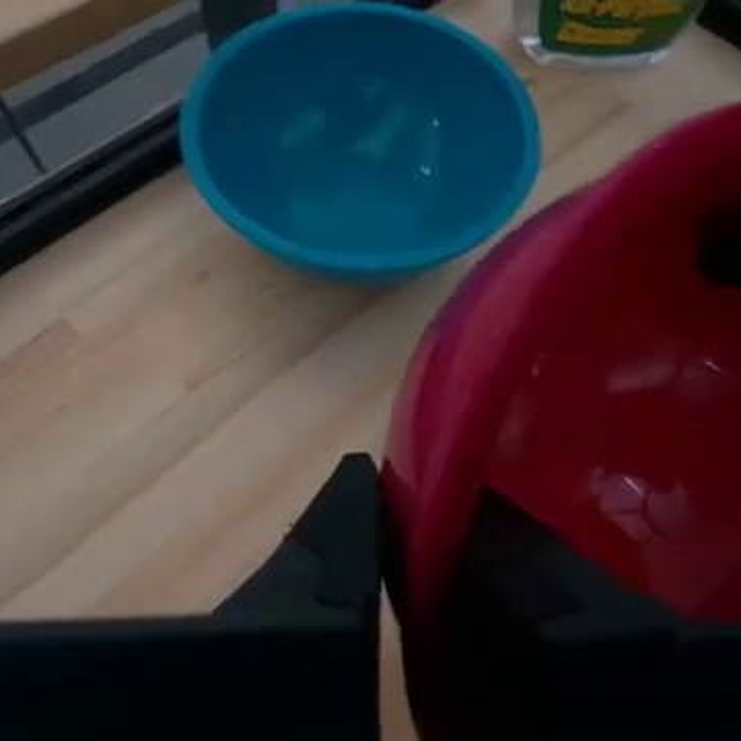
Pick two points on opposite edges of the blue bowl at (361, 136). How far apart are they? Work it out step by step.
True span ≈ 15.3 cm
Edges: (182, 142), (538, 142)
Span in pixels = 538 - 182 = 356 px
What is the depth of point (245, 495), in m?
0.282
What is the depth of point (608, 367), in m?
0.133
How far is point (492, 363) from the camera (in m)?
0.077
